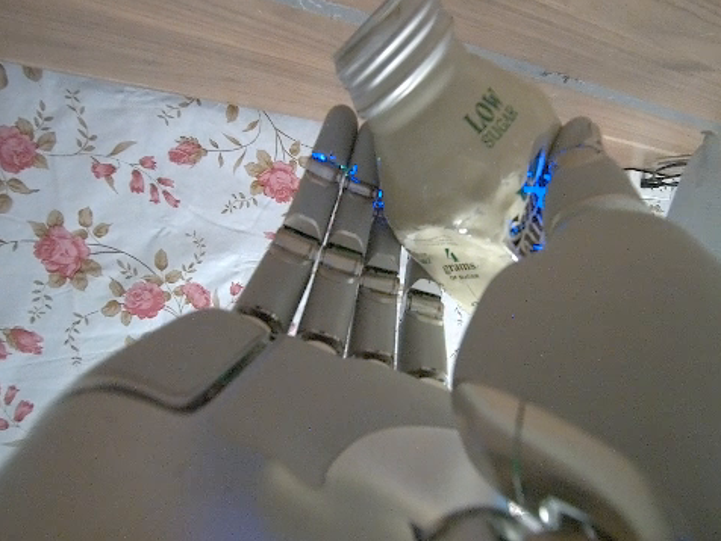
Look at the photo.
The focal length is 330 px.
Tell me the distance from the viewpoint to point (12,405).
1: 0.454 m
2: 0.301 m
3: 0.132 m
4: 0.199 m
1: 0.454 m
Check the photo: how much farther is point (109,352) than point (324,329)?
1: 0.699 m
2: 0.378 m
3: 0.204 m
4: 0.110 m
2: 0.378 m
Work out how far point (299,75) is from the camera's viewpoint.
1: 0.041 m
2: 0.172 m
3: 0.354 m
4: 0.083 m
3: 0.354 m
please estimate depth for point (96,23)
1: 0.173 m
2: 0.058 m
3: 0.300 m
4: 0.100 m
3: 0.300 m
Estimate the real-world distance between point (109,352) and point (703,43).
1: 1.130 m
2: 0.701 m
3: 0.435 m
2: 0.701 m
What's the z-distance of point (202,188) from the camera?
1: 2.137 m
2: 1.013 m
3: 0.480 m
3: 0.480 m
